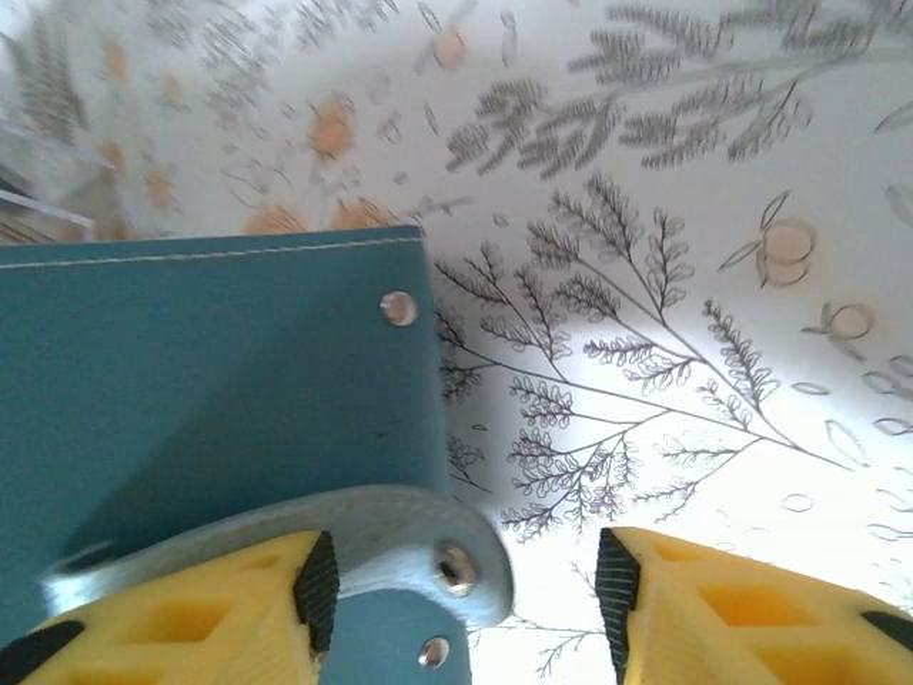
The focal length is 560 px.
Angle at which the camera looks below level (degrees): 56°
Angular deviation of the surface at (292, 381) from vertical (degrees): 24°
